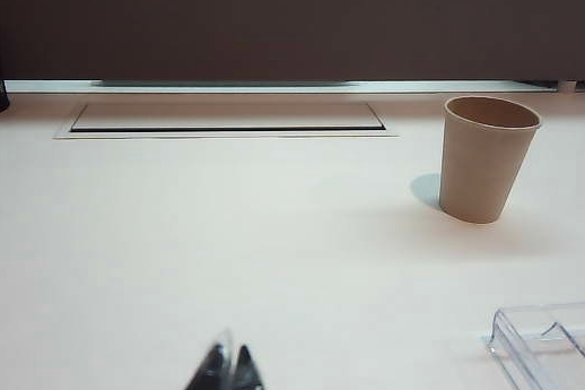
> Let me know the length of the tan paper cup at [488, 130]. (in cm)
~10.8 cm
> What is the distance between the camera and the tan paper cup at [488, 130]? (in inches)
~15.7 in
